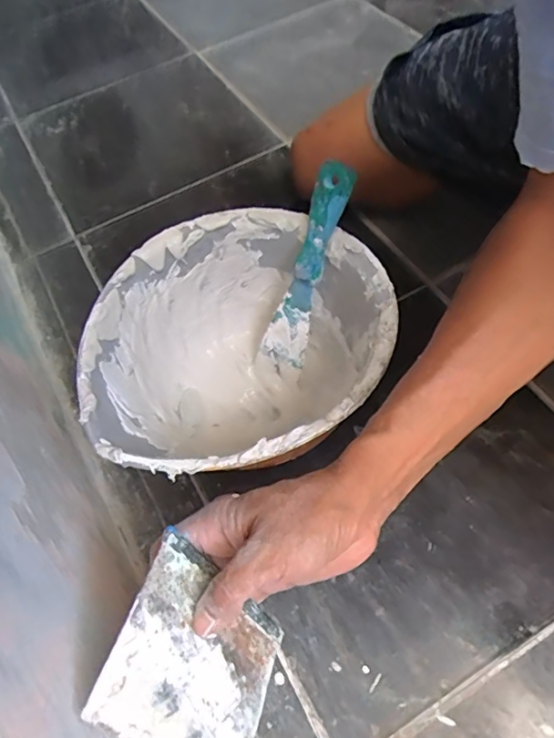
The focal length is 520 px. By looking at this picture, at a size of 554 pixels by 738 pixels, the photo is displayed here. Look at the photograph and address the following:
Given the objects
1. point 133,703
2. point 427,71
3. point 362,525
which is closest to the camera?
point 133,703

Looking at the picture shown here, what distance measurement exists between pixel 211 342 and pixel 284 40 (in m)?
0.61

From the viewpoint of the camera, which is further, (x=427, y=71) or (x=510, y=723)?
(x=427, y=71)

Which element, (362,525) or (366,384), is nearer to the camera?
(362,525)

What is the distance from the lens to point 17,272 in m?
0.63

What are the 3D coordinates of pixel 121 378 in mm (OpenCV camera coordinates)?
(-122, 7, 411)

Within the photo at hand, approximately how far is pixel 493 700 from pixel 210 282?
39.1 centimetres

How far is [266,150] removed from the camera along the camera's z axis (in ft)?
2.28

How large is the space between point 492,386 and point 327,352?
0.20 m

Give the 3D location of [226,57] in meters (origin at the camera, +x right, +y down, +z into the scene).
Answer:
(-0.079, -0.486, 0.812)

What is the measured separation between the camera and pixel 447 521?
415mm

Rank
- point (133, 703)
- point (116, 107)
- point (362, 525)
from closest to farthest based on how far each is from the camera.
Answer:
point (133, 703), point (362, 525), point (116, 107)

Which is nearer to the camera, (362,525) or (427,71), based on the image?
(362,525)

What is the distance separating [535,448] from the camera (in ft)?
1.46

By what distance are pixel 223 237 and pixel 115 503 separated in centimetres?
24.9

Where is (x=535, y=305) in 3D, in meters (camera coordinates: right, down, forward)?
(0.151, -0.037, 0.301)

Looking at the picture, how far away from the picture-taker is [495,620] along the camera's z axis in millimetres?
375

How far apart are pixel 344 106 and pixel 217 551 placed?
456 millimetres

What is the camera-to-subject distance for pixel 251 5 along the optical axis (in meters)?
0.93

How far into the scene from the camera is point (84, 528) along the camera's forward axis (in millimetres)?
372

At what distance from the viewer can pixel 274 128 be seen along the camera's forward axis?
69.4cm

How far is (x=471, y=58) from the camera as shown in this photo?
1.445 ft

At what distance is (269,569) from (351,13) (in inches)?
37.72
